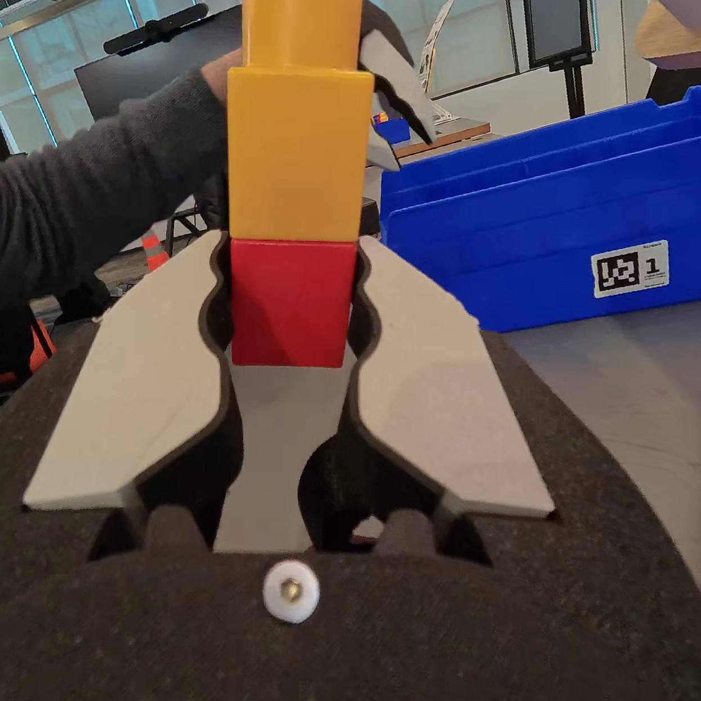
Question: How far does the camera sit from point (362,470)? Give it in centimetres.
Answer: 8 cm

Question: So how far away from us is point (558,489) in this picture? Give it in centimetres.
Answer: 7 cm

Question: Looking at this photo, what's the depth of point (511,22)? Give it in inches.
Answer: 165 in

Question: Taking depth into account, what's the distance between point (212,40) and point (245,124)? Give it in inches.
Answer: 156 in

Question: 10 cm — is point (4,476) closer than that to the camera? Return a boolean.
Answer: True

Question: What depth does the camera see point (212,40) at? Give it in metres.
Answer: 3.08 m

